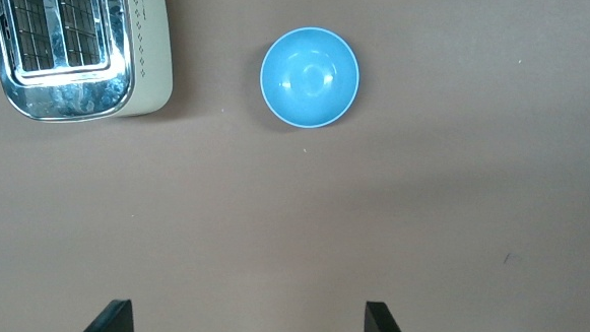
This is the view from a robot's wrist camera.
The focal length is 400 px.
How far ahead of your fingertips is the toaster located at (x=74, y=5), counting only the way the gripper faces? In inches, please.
12.0
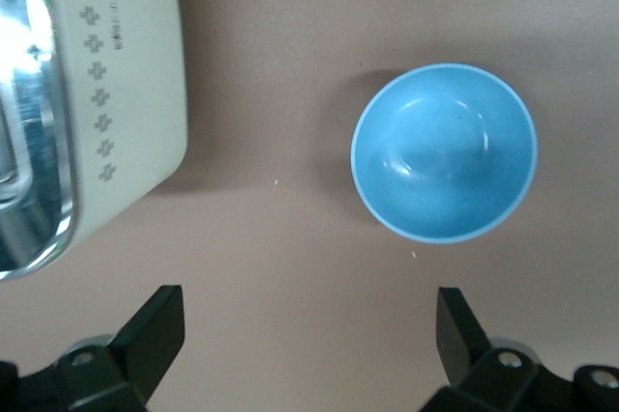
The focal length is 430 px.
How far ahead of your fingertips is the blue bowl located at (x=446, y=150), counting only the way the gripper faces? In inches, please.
7.8
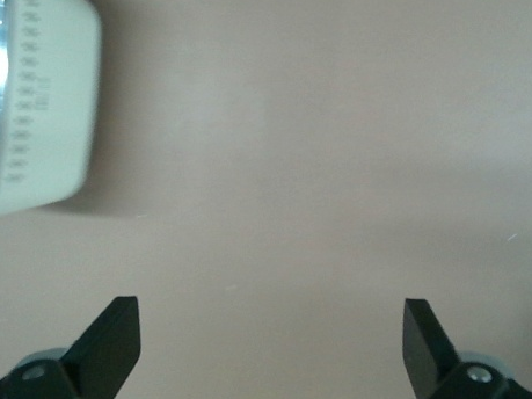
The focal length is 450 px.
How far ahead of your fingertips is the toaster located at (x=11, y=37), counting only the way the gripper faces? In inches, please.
9.1
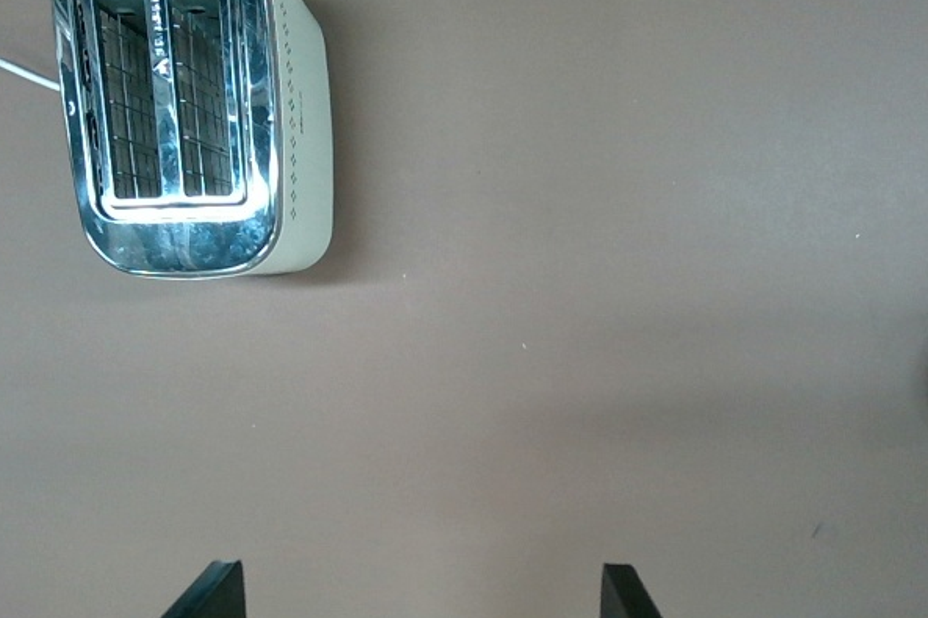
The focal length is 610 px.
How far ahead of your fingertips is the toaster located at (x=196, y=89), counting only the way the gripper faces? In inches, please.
12.3
